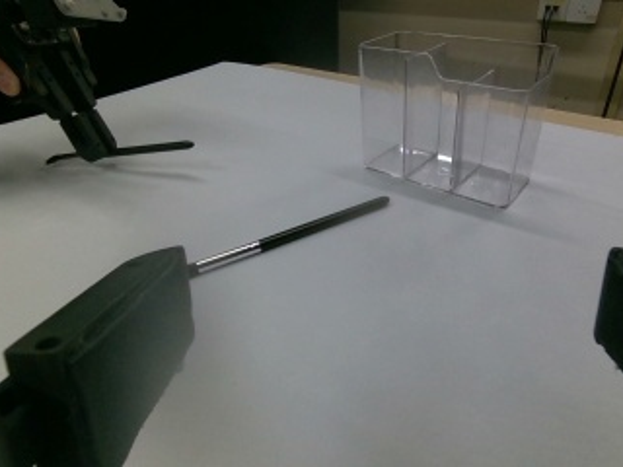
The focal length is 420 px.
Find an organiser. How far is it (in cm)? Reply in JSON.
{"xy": [454, 117], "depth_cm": 28.7}
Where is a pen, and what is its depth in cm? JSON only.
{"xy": [302, 232], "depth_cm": 28.5}
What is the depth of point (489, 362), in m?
0.197
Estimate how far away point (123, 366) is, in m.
0.063
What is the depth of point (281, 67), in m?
0.749
